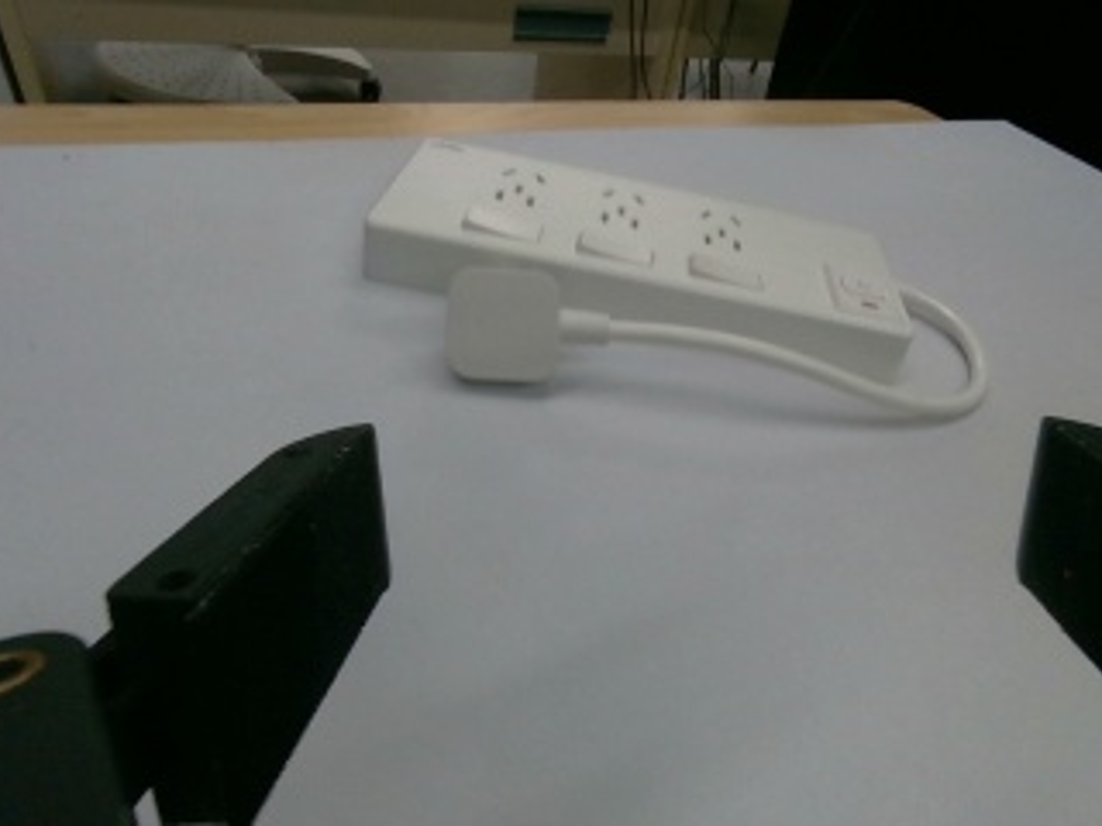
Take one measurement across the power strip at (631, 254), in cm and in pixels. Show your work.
Real span ≈ 21.0 cm
Endpoints: (378, 204), (905, 309)
Span in pixels = √((905 − 378)² + (309 − 204)²) = 537 px
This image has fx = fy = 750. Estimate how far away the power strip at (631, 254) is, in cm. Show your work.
Distance = focal length × real span ÷ span in pixels = 750 × 21.0 ÷ 537 = 29.3 cm
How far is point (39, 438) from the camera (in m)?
0.20
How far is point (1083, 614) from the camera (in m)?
0.09
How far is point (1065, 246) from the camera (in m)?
0.46
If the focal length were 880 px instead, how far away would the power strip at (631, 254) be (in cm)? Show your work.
Distance = focal length × real span ÷ span in pixels = 880 × 21.0 ÷ 537 = 34.4 cm
